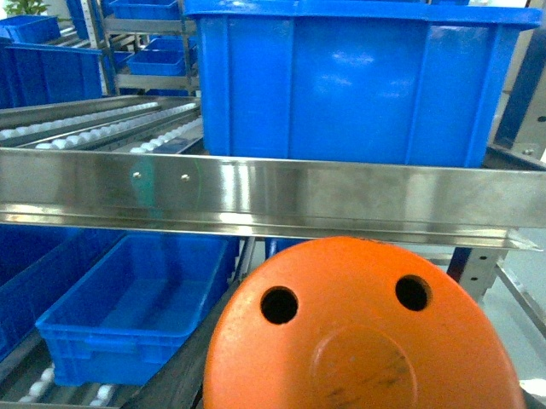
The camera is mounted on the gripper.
The distance from the camera to pixel (249, 165) comes out to 376mm.
The distance from the camera to pixel (227, 371) comes out to 70mm.
The orange cap at (358, 332) sits 72mm from the camera.
